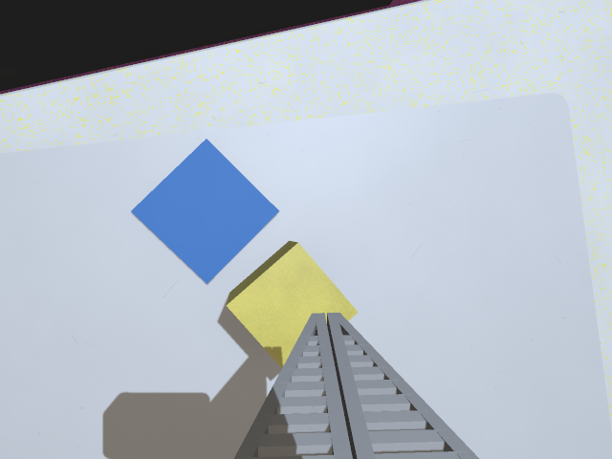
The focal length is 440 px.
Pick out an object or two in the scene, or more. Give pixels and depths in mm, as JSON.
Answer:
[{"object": "tile", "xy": [206, 210], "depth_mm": 271}, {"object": "cube", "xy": [285, 299], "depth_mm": 231}]

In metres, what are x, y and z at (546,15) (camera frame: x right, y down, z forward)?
(0.167, -0.149, 0.309)

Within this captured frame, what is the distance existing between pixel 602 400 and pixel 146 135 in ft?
1.17

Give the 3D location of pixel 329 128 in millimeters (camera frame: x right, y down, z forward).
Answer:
(15, -65, 284)

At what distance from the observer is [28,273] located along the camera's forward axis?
0.26 meters

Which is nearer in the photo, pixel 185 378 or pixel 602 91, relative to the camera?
pixel 185 378

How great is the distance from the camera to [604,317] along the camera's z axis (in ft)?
1.03

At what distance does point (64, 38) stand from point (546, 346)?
0.98 metres

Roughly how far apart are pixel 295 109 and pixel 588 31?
21.7cm

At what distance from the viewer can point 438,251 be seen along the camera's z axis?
29.4 cm

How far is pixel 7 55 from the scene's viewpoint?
34.72 inches

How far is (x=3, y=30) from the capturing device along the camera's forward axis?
0.79 m

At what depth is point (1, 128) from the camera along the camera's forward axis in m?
0.26

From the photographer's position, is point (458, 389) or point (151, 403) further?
point (458, 389)

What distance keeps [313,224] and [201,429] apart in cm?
14.5

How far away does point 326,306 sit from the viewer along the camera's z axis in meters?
0.23

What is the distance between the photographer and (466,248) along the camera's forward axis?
297 millimetres
